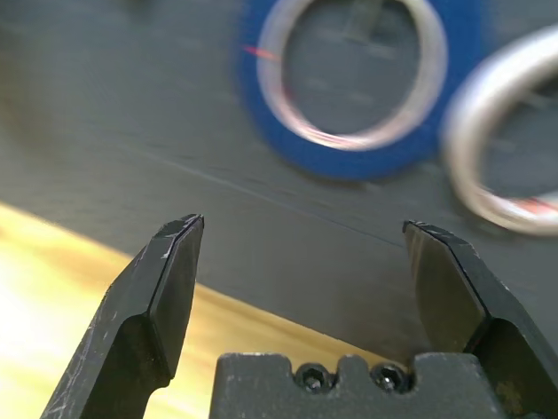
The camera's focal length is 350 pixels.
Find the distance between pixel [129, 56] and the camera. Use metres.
It's 0.217 metres away.
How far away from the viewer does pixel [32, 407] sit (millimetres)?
233 millimetres.
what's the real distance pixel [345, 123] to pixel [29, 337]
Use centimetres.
Roughly 28.2 centimetres.
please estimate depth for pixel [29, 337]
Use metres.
Looks like 0.268 metres.
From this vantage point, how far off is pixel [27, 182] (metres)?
Around 0.328 metres.
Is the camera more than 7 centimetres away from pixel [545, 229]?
Yes.
